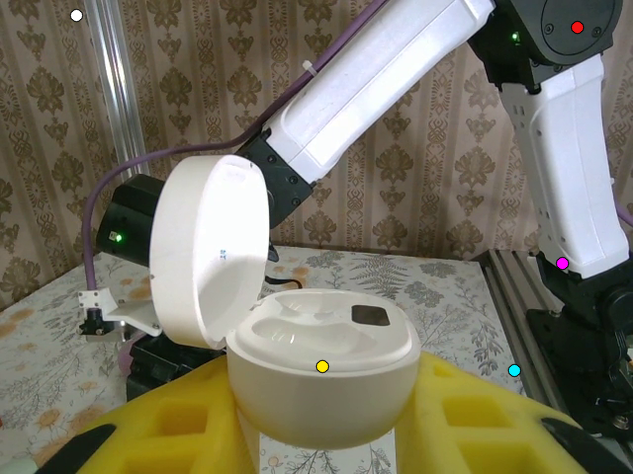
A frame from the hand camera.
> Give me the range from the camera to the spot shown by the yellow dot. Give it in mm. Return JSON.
{"answer_mm": 63}
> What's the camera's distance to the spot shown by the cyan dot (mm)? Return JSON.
{"answer_mm": 438}
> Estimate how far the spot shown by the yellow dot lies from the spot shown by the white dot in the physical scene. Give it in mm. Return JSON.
{"answer_mm": 843}
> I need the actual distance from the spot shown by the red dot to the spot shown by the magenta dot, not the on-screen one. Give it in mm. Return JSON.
{"answer_mm": 212}
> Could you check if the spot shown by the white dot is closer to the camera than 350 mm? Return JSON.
{"answer": false}
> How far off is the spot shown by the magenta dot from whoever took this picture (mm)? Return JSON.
{"answer_mm": 373}
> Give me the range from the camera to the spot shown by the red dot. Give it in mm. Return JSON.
{"answer_mm": 261}
